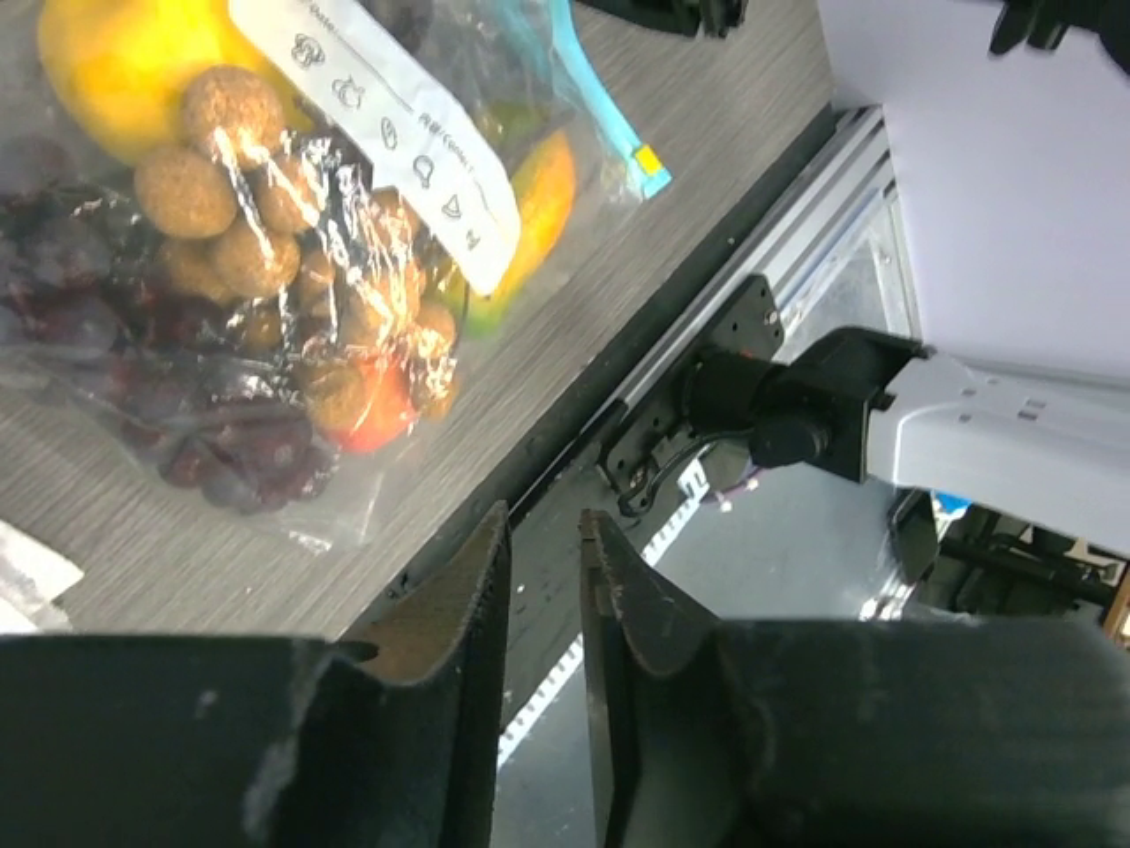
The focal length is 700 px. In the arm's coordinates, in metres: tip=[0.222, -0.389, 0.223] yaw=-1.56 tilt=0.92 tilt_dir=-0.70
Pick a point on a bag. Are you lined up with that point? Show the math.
Bag: pixel (279, 211)
Spot straight below the gripper: (310, 412)
Gap right in the picture ~ -0.008 m
Gap up in the picture ~ 0.068 m
Picture right, in the arm's axes = (cos(yaw), sin(yaw)) = (cos(-1.56), sin(-1.56)) = (0.011, -1.000)
Picture up, in the arm's axes = (-sin(yaw), cos(yaw)) = (1.000, 0.011)
Move = gap right * picture right + gap up * picture up = -0.008 * (0.011, -1.000) + 0.068 * (1.000, 0.011) = (0.068, 0.009) m
New position = tip + move = (0.222, -0.389) + (0.068, 0.009) = (0.290, -0.380) m
Length of the move = sqrt(0.068**2 + 0.009**2) = 0.069 m
Lined up (within 0.02 m)? 0.069 >= 0.02, so no
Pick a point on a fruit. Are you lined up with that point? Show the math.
Fruit: pixel (124, 60)
Spot straight below the gripper: (310, 412)
Gap right in the picture ~ -0.043 m
Gap up in the picture ~ 0.109 m
Picture right, in the arm's axes = (cos(yaw), sin(yaw)) = (cos(-1.56), sin(-1.56)) = (0.011, -1.000)
Picture up, in the arm's axes = (-sin(yaw), cos(yaw)) = (1.000, 0.011)
Move = gap right * picture right + gap up * picture up = -0.043 * (0.011, -1.000) + 0.109 * (1.000, 0.011) = (0.109, 0.044) m
New position = tip + move = (0.222, -0.389) + (0.109, 0.044) = (0.331, -0.345) m
Length of the move = sqrt(0.109**2 + 0.044**2) = 0.118 m
Lined up (within 0.02 m)? 0.118 >= 0.02, so no
